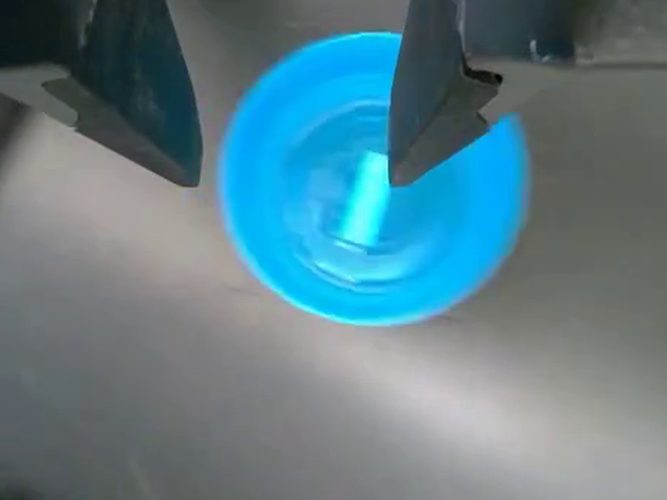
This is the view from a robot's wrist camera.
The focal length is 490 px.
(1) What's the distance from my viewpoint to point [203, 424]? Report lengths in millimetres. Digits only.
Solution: 217
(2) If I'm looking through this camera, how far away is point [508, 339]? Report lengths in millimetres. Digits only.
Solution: 213
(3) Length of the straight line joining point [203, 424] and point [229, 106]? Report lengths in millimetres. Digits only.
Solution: 142
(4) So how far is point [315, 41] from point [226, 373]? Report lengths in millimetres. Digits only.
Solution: 155
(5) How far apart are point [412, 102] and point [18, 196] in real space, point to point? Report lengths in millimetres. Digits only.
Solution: 214
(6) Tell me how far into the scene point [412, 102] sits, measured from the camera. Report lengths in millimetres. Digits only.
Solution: 81
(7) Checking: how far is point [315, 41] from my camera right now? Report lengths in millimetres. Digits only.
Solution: 223
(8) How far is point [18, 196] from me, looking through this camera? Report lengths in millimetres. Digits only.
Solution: 227
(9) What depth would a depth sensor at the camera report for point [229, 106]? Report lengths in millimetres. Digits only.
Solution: 222
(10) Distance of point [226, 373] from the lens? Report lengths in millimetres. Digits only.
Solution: 218
